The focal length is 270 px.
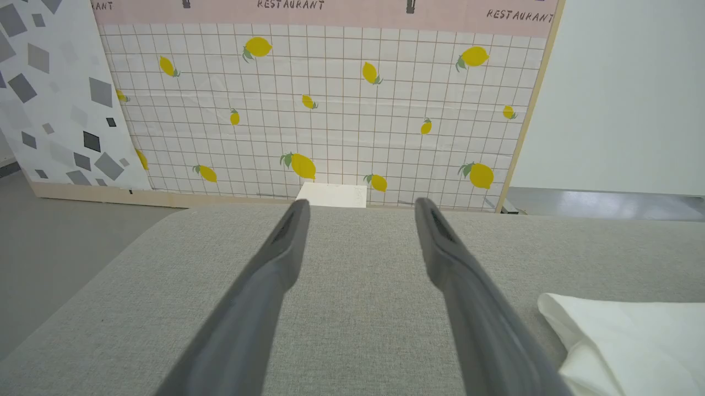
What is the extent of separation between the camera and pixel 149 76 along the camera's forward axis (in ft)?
2.676

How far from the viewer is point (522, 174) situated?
1075mm

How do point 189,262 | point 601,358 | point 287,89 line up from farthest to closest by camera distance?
point 287,89 → point 189,262 → point 601,358

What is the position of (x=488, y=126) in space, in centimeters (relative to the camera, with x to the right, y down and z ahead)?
(42.5, -19.1, 82.3)

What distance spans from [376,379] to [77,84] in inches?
46.64

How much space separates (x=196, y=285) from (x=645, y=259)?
51.8 cm

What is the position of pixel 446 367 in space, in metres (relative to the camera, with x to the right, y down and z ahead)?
(0.073, 0.134, 0.199)

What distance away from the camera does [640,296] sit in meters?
0.258

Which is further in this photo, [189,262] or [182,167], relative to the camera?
[182,167]

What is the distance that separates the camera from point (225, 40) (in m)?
0.758

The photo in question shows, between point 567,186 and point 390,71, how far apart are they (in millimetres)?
908

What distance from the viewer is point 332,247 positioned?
1.078ft

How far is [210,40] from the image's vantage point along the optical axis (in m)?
0.759

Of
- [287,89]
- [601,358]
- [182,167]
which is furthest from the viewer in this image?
[182,167]

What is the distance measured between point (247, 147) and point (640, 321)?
0.951 m

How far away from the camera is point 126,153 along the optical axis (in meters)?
0.941

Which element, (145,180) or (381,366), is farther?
(145,180)

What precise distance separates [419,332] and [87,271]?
3.309ft

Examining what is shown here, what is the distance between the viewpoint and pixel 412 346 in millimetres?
214

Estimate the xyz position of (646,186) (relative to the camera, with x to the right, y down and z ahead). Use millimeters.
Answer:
(1241, -9, 1065)

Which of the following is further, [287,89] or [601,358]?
[287,89]

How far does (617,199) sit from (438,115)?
99.0cm

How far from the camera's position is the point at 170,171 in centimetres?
97.6
